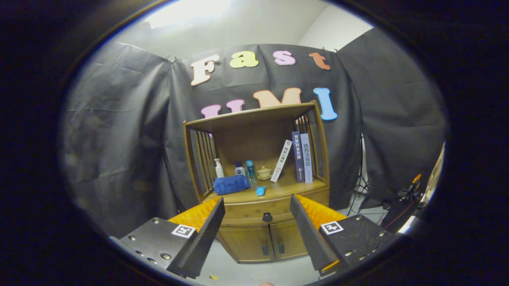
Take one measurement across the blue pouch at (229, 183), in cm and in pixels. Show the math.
True size ≈ 16.7 cm
Edge pixels: (213, 187), (248, 180)
Size in the image = √((248 - 213)² + (187 - 180)²) = 36 px
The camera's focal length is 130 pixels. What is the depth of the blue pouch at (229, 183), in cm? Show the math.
Distance = focal length × true size / size in the image = 130 × 16.7 / 36 = 60.3 cm
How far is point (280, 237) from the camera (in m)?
0.476
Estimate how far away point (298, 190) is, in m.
0.495
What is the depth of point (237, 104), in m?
0.856
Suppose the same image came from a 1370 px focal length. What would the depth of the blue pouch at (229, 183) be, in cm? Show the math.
Distance = focal length × true size / size in the image = 1370 × 16.7 / 36 = 635.5 cm
